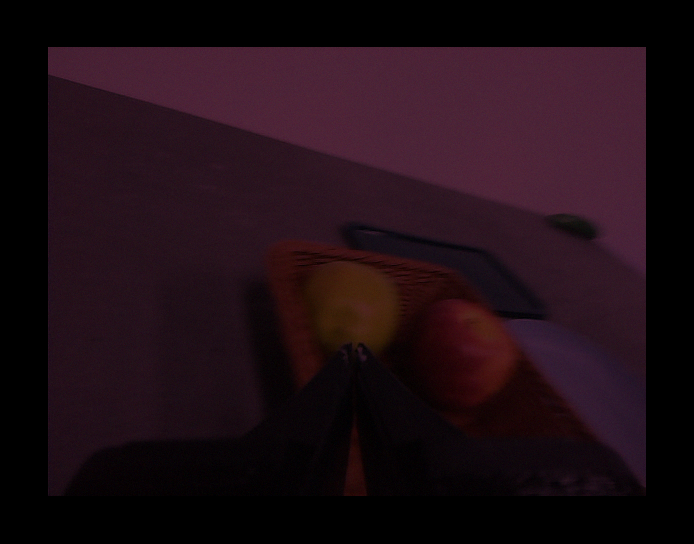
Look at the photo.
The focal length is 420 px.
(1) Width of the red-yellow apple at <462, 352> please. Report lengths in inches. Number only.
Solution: 2.8
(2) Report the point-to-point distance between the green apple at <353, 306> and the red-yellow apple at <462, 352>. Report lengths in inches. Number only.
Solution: 3.1
